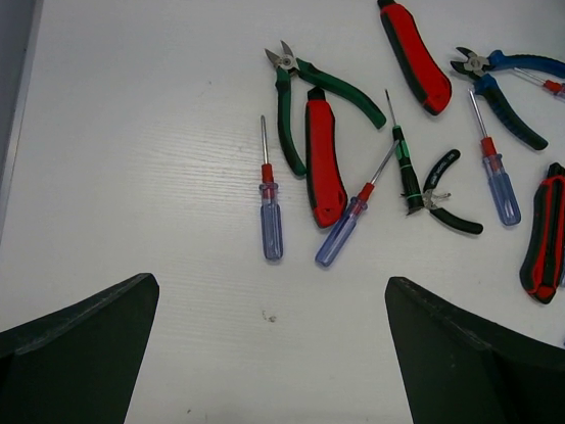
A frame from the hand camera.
1. I need to know whether the blue screwdriver near (271, 212) is less than 0.58 metres from the hand's fingertips.
yes
2. Robot, is the green pliers near (288, 65) under 0.5 metres from your finger tips?
yes
